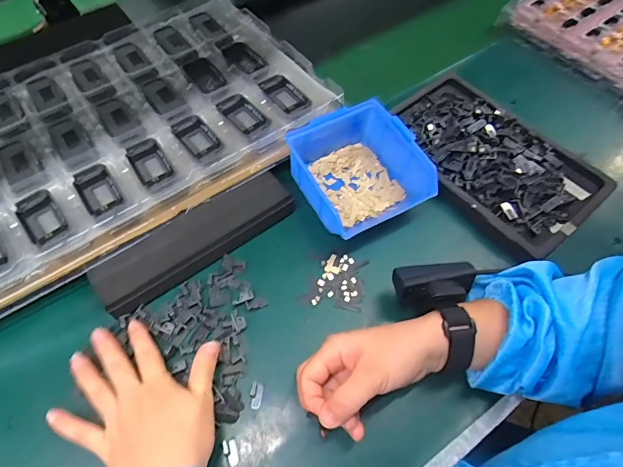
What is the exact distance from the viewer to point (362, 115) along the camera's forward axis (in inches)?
18.30

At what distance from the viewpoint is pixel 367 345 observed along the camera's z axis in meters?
0.323

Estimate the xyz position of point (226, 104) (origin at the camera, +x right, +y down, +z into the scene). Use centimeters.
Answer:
(-10.3, -15.6, 47.1)

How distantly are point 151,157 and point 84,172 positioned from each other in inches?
2.81

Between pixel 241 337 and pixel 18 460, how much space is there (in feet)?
0.707

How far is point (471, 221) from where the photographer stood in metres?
0.446

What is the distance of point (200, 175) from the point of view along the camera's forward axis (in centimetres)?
41.0

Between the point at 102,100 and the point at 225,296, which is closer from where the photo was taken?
the point at 225,296

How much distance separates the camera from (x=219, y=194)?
1.425ft

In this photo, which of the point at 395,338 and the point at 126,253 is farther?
the point at 126,253

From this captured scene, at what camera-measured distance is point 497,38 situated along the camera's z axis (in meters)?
0.613

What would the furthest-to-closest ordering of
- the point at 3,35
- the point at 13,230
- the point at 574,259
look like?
the point at 3,35 → the point at 574,259 → the point at 13,230

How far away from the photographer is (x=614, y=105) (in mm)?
551

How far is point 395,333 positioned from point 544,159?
302 millimetres

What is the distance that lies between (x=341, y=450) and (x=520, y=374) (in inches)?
6.49

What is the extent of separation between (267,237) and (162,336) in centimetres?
14.8

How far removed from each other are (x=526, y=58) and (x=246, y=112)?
16.54 inches

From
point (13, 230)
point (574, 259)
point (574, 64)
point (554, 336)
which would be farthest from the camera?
point (574, 64)

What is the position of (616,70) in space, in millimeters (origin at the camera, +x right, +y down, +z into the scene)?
(413, -221, 557)

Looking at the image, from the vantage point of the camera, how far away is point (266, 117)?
45.4cm

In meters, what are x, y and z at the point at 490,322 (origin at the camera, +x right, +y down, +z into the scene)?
(0.151, 0.075, 0.343)

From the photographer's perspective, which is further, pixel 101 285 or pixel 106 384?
pixel 101 285

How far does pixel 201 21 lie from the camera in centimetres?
55.4
